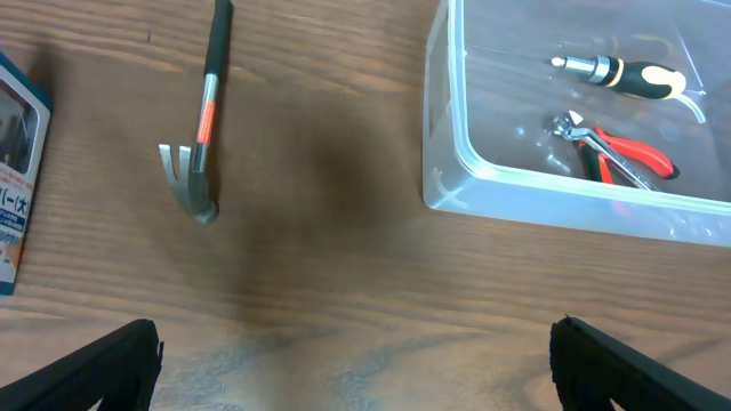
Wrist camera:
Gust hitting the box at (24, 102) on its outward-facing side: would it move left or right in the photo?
Right
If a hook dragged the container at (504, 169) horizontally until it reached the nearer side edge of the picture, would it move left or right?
Right
